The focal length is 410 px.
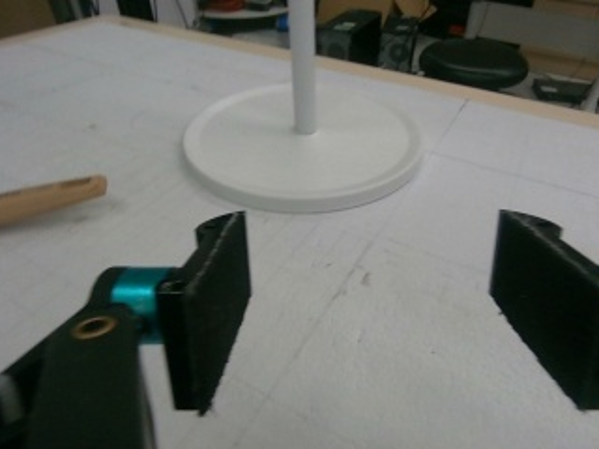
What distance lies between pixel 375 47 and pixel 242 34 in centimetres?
130.4

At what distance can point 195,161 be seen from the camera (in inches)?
12.66

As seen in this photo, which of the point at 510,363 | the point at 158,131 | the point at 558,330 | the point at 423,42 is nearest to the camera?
the point at 558,330

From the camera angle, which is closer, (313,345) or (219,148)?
(313,345)

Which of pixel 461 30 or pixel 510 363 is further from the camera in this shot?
pixel 461 30

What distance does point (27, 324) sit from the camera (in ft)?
0.737

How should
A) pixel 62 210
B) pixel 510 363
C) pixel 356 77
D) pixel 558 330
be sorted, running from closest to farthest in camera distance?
pixel 558 330
pixel 510 363
pixel 62 210
pixel 356 77

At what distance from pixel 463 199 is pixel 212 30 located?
295.5cm

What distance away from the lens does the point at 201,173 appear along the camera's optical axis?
0.312 meters

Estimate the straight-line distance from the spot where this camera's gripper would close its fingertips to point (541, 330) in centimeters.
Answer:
4.8

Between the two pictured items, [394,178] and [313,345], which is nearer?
[313,345]

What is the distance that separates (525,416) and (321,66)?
448mm

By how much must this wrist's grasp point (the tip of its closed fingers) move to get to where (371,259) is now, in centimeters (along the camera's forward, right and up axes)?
(14.3, 2.9, -1.5)

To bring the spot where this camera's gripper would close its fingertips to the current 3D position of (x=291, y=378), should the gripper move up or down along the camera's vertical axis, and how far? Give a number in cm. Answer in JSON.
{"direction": "down", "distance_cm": 6.7}

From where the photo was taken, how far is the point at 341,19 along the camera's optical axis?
1.798m

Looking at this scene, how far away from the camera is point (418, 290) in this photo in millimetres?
233

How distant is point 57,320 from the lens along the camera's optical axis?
22.6 centimetres

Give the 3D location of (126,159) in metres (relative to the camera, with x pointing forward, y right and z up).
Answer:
(0.350, -0.143, 0.054)

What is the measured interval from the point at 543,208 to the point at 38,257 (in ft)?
1.130

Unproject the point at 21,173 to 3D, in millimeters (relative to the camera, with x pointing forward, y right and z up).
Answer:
(337, -219, 41)

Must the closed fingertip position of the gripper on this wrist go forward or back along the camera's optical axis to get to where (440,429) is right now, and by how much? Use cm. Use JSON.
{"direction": "forward", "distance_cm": 6.3}

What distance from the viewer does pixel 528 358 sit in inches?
7.77

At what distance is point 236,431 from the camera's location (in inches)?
7.00

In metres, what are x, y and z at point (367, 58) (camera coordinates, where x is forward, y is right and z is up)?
(1.839, 0.316, 0.759)

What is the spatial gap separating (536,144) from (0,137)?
486 mm

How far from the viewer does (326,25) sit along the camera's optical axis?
1742 millimetres

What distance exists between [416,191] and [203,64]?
349 millimetres
